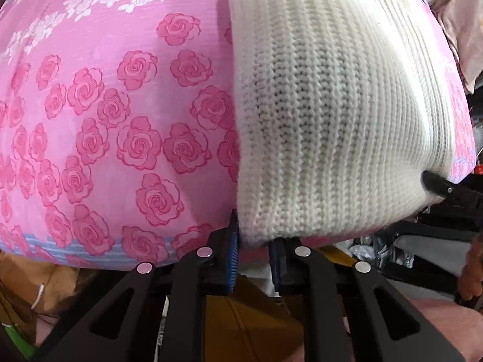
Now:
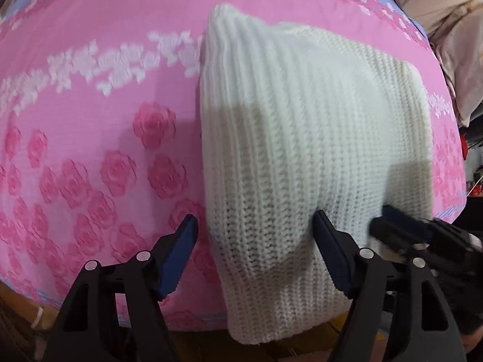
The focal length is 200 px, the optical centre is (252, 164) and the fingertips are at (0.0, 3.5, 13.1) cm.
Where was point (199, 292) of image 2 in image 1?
[222, 196]
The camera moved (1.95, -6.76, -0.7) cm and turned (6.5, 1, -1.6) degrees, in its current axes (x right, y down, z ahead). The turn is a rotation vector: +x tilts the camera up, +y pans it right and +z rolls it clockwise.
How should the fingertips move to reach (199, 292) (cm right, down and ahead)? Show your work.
Same point in image 1: (222, 196)
Lens distortion: too large to triangulate
Depth ≈ 13.3 cm
Right of the camera ≈ -4.3 cm
Down from the camera ≈ 10.3 cm
Offset = (right, down, depth) - fingertips = (-4.3, 10.3, 13.3) - (0.0, 3.5, 13.1) = (-4.3, 6.8, 0.2) cm
Would closing now pinch that exact spot? no
